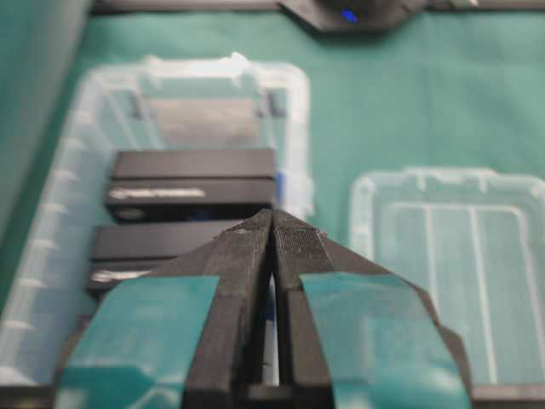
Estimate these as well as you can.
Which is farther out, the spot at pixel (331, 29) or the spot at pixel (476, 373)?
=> the spot at pixel (331, 29)
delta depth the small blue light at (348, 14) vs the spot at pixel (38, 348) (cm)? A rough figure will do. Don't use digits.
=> thirty-two centimetres
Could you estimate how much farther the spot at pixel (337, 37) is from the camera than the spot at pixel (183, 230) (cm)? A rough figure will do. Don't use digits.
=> twenty-seven centimetres
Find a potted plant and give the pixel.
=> no potted plant visible
